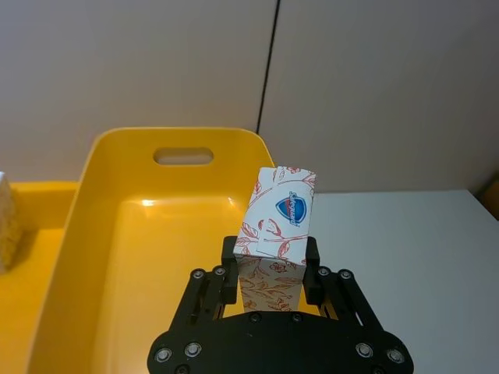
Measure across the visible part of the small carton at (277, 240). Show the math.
Actual size ~ 3.4 cm
Opposite edges: (238, 236), (306, 243)
Size in the image = sqrt((306 - 238)**2 + (243 - 236)**2) = 68 px
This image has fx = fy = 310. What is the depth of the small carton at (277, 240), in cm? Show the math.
Distance from the camera = focal length * actual size / size in the image = 310 * 3.4 / 68 = 15.5 cm
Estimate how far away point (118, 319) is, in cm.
31.8
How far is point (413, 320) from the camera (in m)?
0.37
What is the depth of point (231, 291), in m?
0.15
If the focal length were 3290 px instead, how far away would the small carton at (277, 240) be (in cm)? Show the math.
Distance from the camera = focal length * actual size / size in the image = 3290 * 3.4 / 68 = 164.5 cm
